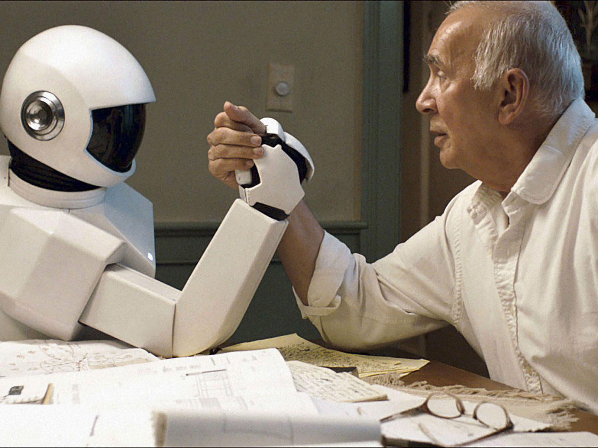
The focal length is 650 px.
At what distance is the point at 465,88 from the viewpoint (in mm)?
1277

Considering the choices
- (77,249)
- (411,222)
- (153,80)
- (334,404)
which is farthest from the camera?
(411,222)

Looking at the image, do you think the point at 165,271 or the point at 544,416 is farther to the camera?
the point at 165,271

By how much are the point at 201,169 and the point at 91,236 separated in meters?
0.91

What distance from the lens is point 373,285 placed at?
4.65 feet

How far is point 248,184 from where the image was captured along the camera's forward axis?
3.96 feet

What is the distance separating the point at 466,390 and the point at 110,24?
158 cm

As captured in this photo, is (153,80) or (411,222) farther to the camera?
(411,222)

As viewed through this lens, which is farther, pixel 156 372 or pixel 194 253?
pixel 194 253

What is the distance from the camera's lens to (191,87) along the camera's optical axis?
2.10 metres

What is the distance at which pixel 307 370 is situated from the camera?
3.47ft

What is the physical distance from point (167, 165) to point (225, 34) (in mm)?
469

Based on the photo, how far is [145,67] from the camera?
2.05m

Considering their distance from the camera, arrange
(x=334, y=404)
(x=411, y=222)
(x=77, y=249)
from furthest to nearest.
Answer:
1. (x=411, y=222)
2. (x=77, y=249)
3. (x=334, y=404)

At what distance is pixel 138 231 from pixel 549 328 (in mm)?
825

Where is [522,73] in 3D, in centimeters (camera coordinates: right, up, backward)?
(42, 28, -122)

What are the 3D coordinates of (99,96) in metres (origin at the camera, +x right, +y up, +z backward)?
(-0.37, 0.24, -1.22)

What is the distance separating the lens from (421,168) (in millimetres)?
3619

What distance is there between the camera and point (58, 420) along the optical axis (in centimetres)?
72

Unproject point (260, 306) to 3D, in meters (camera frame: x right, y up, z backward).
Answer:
(-0.13, -0.28, -2.20)

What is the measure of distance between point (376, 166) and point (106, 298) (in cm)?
131

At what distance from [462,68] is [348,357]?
23.9 inches

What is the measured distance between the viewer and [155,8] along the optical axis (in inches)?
80.8
